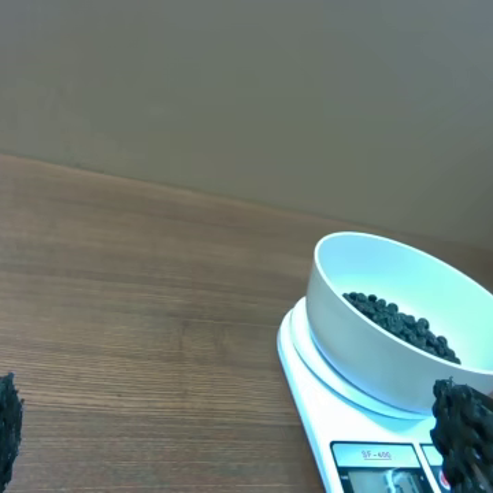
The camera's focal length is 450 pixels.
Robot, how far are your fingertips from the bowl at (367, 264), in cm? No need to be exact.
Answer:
33 centimeters
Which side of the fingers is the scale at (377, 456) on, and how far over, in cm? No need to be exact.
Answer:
Right by 9 centimeters
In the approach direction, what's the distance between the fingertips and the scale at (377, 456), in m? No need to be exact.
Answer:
0.13 meters
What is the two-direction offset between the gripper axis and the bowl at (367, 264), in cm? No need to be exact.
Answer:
Right by 12 centimeters and down by 12 centimeters
